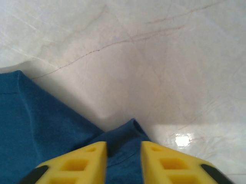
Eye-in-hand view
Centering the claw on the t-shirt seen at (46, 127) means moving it 6 centimeters left and 0 centimeters up.
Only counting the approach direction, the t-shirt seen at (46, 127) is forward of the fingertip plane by 2 centimeters.
